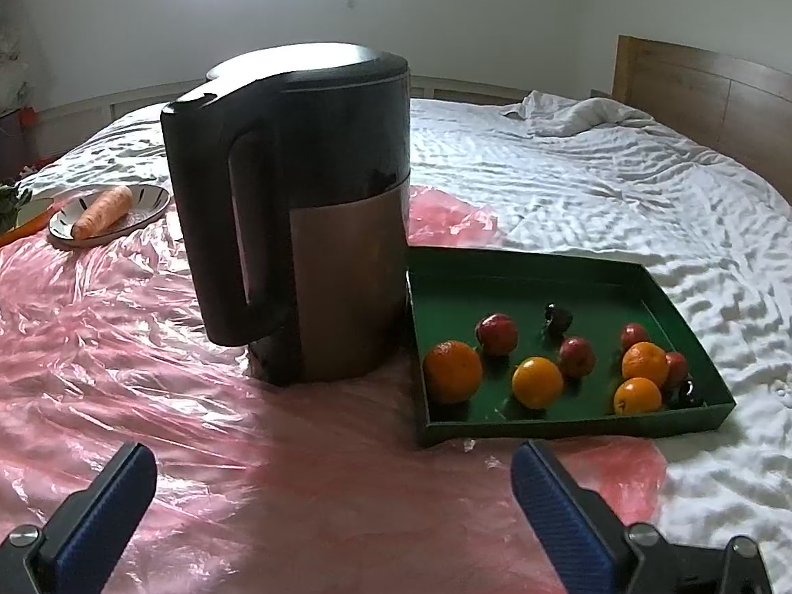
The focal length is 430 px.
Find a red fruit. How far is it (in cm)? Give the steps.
Location: (497, 332)
Endpoints: (497, 314), (497, 356)
Size in pixels = 356 - 314 = 42 px
True size ~ 3.4 cm
Distance = focal length * true size / size in pixels = 430 * 3.4 / 42 = 34.8 cm
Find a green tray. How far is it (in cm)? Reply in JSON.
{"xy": [458, 285], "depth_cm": 41.6}
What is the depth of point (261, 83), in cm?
18.2
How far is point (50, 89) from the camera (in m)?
1.651
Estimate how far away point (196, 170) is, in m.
0.177
